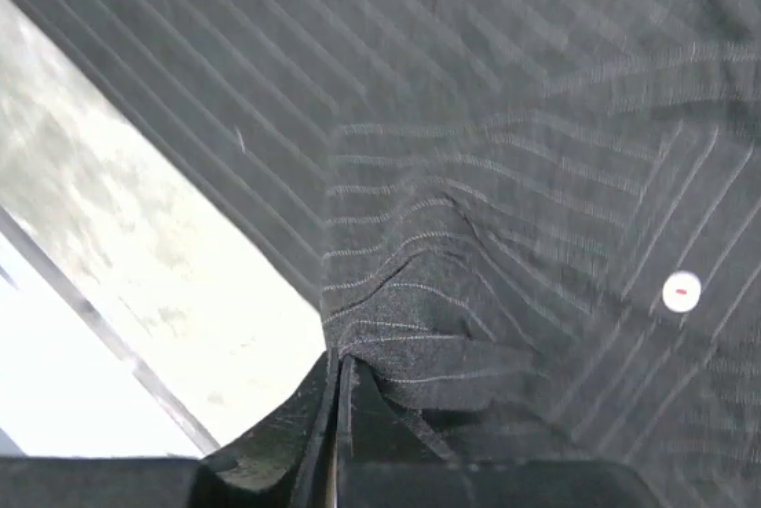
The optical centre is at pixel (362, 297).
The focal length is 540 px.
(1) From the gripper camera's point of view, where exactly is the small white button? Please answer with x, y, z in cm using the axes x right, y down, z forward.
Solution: (11.8, -0.3, 19.7)
